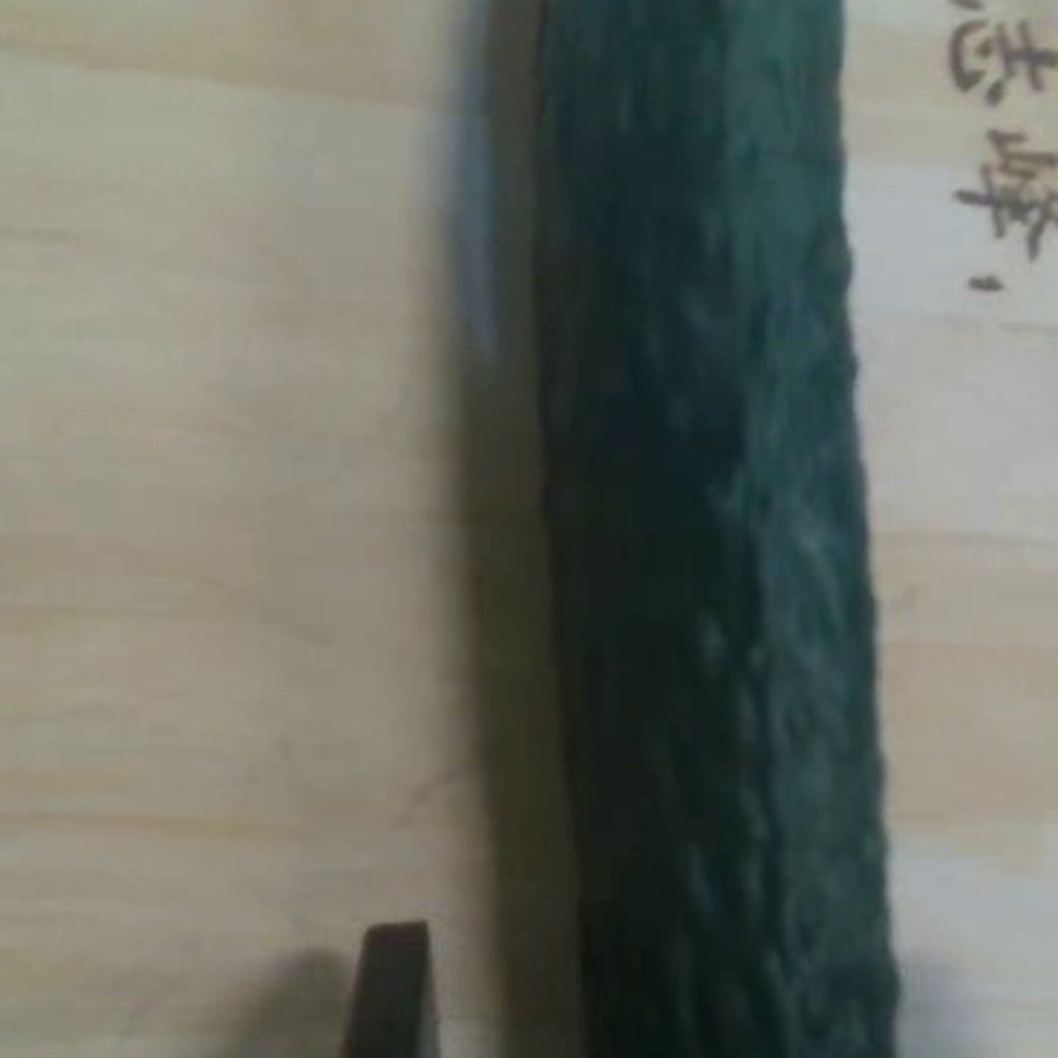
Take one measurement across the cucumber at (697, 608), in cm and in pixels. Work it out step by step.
Real span ≈ 3.6 cm
Endpoints: (555, 617), (871, 599)
Apparent span = √((871 - 555)² + (617 - 599)²) = 317 px
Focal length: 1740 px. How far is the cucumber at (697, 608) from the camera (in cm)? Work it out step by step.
Depth = focal length · real span / apparent span = 1740 · 3.6 / 317 = 19.8 cm
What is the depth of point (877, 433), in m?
0.24
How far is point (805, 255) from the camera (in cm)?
20.2
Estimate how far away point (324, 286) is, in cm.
22.3
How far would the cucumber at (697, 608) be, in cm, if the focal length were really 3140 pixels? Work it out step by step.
Depth = focal length · real span / apparent span = 3140 · 3.6 / 317 = 35.7 cm
